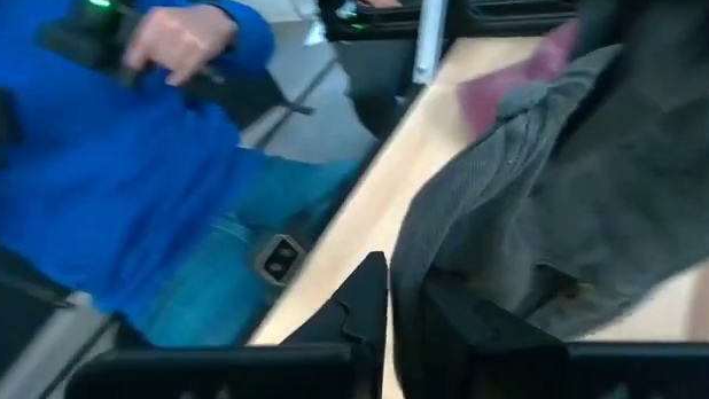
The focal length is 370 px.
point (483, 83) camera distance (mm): 412
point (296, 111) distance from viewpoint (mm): 2256
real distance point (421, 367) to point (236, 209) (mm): 595
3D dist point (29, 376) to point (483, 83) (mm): 2319
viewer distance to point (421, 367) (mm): 86
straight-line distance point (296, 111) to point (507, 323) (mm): 2291
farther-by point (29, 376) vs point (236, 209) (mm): 1095
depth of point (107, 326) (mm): 1753
